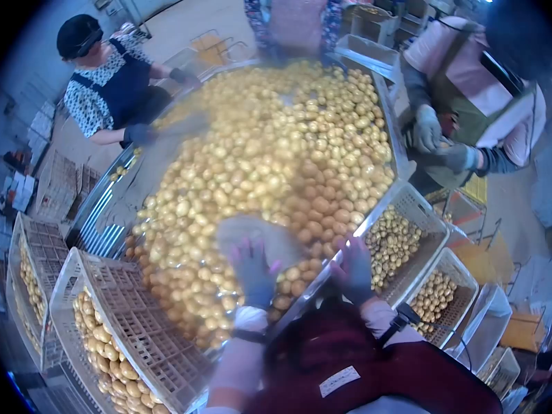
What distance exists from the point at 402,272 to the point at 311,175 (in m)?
0.68

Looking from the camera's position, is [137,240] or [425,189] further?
[425,189]

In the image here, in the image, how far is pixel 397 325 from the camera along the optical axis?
1.136 feet

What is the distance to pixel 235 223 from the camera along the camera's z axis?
0.54 metres

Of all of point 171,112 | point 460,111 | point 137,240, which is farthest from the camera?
point 171,112

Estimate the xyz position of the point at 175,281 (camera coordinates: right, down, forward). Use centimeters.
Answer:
(-31.3, 22.5, 57.3)

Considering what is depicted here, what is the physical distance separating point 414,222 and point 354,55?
3.305 ft

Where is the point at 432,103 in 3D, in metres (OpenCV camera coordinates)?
(0.453, -0.309, 0.439)

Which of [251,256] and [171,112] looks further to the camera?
[171,112]

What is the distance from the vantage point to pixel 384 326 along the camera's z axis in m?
0.35

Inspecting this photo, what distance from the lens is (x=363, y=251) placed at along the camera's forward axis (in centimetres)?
47.3

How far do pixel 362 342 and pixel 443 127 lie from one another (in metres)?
0.64

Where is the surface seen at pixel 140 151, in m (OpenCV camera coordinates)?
(-0.598, -0.246, 0.774)

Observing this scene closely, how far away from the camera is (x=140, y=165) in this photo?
751 mm

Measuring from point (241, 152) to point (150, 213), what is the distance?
1.229ft

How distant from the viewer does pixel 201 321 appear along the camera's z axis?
534 millimetres

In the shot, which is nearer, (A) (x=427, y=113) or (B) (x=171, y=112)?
(A) (x=427, y=113)

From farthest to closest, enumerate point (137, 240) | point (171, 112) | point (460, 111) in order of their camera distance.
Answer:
point (171, 112) > point (137, 240) > point (460, 111)

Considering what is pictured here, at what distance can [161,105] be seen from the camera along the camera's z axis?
778 millimetres

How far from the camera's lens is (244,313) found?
1.390ft

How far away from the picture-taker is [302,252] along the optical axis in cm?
57.3

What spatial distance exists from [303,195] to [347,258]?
8.93 inches

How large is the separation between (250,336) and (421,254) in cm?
86.4
